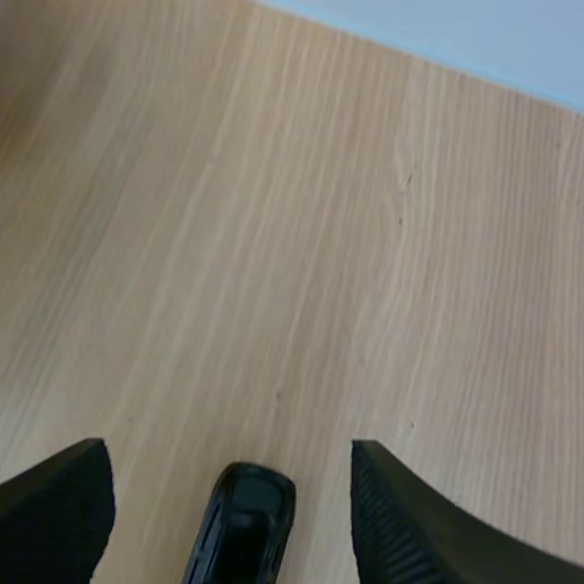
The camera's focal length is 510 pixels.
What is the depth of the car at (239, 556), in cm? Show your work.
Real span ≈ 2.7 cm
Opposite edges: (195, 543), (278, 568)
Apparent span = √((278 - 195)² + (568 - 543)²) = 87 px
Distance = focal length · real span / apparent span = 510 · 2.7 / 87 = 15.8 cm
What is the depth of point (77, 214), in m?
0.20
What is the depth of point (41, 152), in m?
0.21
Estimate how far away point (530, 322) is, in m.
0.22
